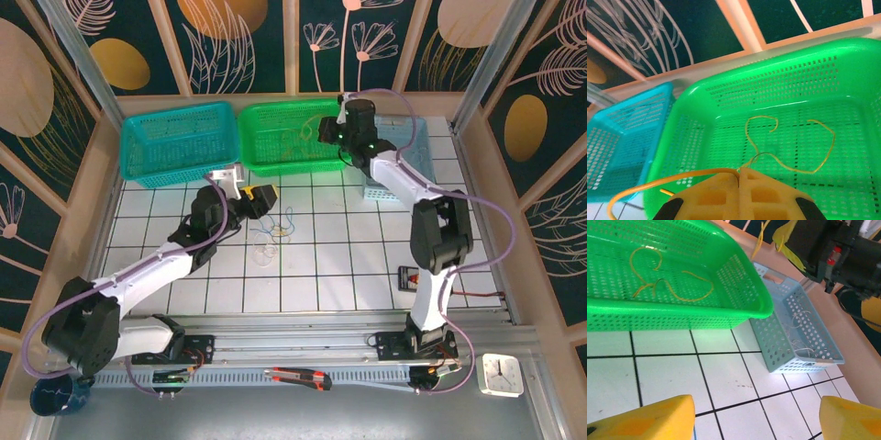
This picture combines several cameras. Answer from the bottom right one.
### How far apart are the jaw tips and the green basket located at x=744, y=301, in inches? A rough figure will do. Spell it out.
Fifteen inches.

